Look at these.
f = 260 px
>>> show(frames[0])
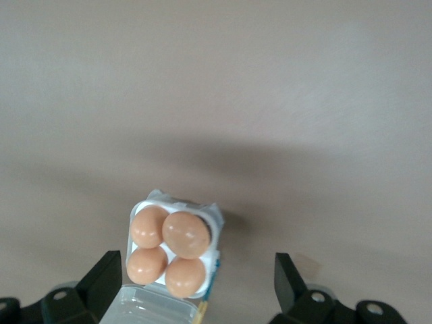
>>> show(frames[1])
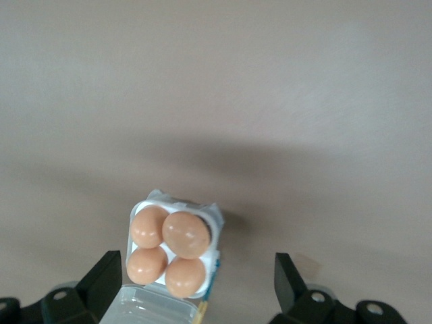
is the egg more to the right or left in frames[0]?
left
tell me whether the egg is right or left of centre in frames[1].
left
